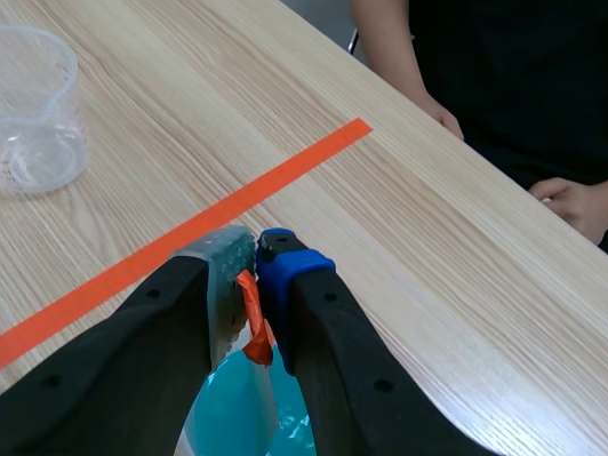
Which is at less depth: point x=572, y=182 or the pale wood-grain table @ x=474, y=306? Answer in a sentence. Comparing how far point x=572, y=182 and the pale wood-grain table @ x=474, y=306 are from the camera, the nearer is the pale wood-grain table @ x=474, y=306.
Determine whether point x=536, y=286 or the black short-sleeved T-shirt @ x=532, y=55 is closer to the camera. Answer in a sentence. Of point x=536, y=286 and the black short-sleeved T-shirt @ x=532, y=55, the shallower in depth is point x=536, y=286.
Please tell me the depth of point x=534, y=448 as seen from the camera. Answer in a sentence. Judging by eye, point x=534, y=448 is 28.7 centimeters from the camera.
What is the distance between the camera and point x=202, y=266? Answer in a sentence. The depth of point x=202, y=266 is 9.9 centimeters.
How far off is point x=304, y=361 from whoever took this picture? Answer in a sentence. The distance from the camera to point x=304, y=361 is 9.5 centimeters.
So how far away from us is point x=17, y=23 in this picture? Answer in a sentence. The distance from the camera to point x=17, y=23 is 42.7 centimeters.
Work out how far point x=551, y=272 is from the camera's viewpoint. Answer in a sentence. Seen from the camera, point x=551, y=272 lies at a depth of 36.4 centimeters.
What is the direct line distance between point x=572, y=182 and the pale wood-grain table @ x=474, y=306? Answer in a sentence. The actual distance between point x=572, y=182 and the pale wood-grain table @ x=474, y=306 is close to 32.2 centimeters.
